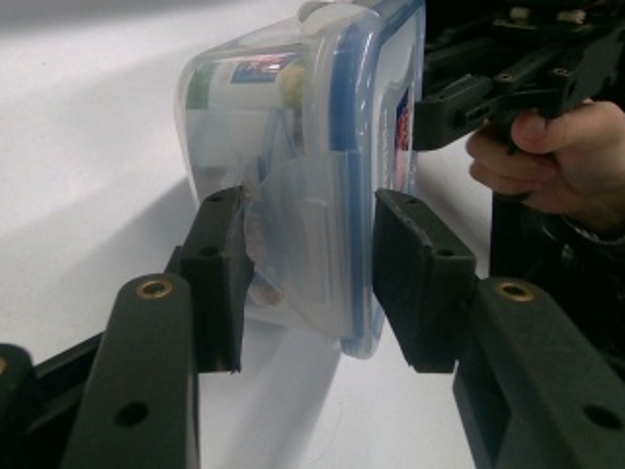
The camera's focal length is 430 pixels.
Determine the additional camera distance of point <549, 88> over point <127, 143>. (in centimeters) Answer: 4.3 cm.
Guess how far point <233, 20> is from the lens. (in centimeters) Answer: 25.5 cm.
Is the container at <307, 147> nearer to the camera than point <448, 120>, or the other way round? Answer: The container at <307, 147>.
